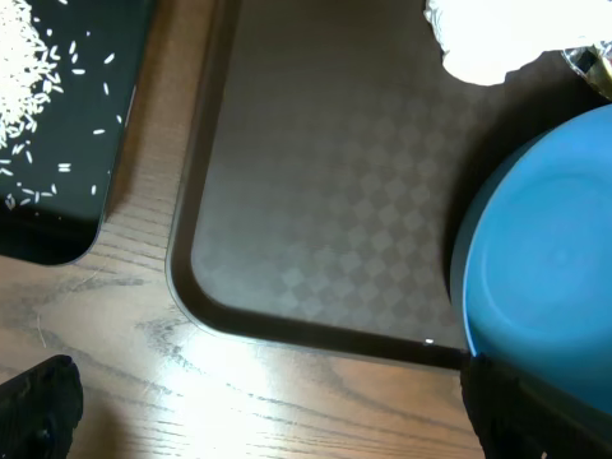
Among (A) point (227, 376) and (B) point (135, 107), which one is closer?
(B) point (135, 107)

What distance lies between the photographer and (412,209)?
0.930 ft

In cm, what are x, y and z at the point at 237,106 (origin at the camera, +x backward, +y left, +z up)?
(-25.0, 4.2, 7.5)

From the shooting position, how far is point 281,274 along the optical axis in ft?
0.898

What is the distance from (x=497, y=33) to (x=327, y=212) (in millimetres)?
145

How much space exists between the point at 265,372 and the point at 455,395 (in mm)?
146

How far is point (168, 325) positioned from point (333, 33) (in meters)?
0.213

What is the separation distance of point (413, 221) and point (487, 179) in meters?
0.056

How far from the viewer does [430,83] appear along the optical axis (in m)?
0.271

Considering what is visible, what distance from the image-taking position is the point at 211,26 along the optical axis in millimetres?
241

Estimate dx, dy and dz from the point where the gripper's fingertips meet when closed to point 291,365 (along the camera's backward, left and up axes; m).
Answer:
(-0.197, 0.001, -0.062)

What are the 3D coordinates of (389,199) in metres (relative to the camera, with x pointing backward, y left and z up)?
(-0.279, -0.054, 0.020)

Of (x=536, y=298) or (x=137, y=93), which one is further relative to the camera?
(x=536, y=298)

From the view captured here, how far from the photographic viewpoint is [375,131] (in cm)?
26.9

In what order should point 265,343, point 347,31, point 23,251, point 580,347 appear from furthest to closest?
point 580,347, point 265,343, point 347,31, point 23,251

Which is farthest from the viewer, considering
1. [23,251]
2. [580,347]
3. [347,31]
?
[580,347]

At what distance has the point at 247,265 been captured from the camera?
0.268 m

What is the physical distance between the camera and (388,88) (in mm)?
266

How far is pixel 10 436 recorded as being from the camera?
71 mm

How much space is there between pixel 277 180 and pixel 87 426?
0.696 feet

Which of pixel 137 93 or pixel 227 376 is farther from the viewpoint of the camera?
pixel 227 376

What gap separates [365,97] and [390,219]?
8.1cm

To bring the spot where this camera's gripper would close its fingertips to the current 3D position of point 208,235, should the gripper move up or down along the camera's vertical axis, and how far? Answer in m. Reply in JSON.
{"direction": "up", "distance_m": 0.030}

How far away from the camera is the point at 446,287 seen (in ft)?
0.981

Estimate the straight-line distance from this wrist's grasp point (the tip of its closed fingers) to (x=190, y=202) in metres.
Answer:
0.177

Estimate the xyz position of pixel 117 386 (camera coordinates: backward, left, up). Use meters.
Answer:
(-0.269, 0.127, -0.107)

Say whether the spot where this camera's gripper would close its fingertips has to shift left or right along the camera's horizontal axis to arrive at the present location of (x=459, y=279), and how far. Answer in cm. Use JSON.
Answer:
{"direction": "right", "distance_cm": 10.6}
